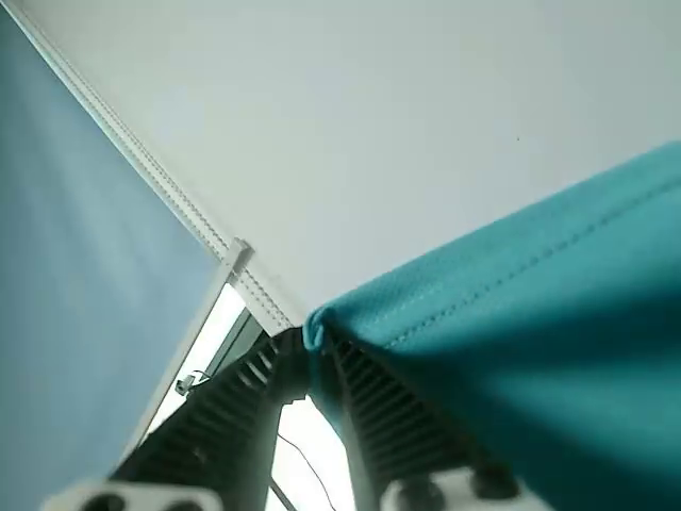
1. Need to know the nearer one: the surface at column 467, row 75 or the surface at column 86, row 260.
the surface at column 467, row 75
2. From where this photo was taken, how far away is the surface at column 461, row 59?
39.7 centimetres
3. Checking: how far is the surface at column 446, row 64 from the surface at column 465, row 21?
3.8 centimetres
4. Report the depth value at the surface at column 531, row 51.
37.3 centimetres
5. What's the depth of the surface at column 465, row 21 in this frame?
40.1 centimetres
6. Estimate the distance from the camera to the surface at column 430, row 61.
40.9 centimetres
